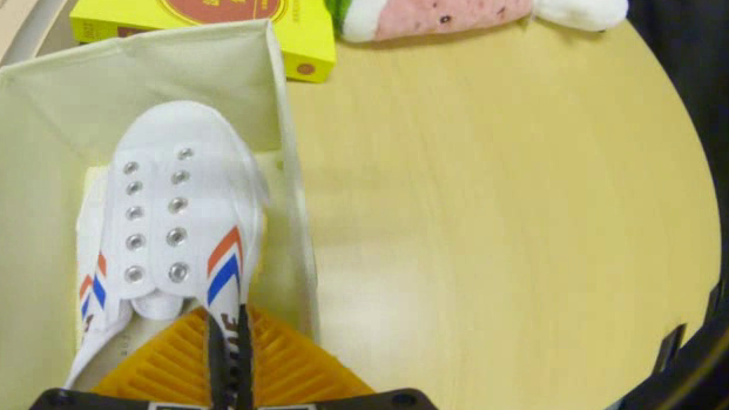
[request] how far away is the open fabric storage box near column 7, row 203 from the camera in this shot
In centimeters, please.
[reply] 15.9
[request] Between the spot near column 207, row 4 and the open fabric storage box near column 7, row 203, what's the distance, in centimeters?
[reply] 26.4
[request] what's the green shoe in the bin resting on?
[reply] the shoe is white, not green
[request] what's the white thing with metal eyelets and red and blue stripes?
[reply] it's a white sneaker without laces.
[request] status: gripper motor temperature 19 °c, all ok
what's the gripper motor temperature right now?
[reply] the gripper motor is at 19 °c.
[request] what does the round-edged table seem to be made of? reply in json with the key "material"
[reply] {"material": "wood"}
